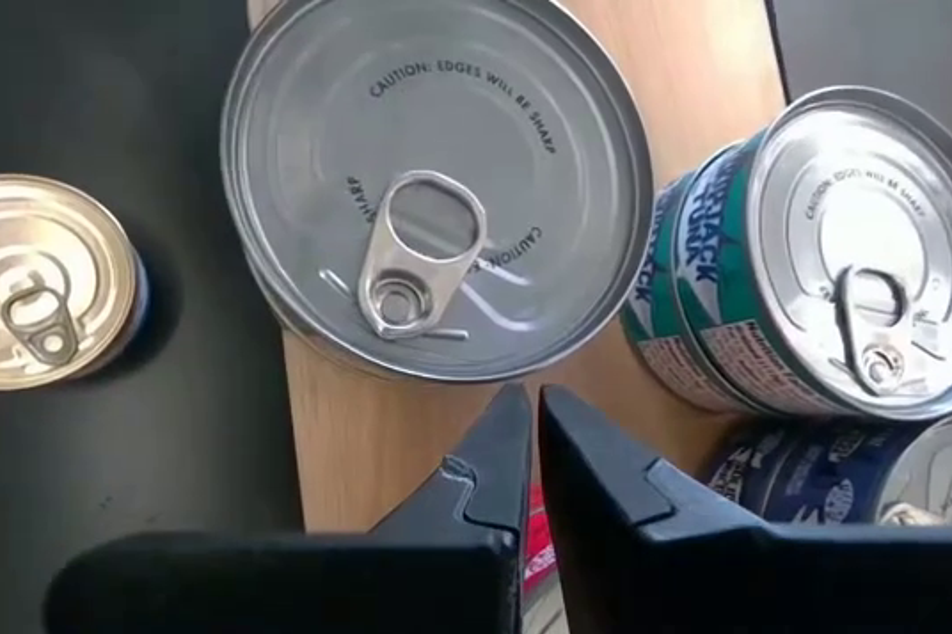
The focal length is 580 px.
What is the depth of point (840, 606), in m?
0.04
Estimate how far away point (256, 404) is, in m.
0.29
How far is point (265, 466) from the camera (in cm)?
28.8
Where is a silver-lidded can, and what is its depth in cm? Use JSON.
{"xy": [439, 180], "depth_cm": 11.9}
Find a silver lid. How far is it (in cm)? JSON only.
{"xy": [880, 249], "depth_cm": 15.8}
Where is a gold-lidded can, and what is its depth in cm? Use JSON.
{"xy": [36, 292], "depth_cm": 23.2}
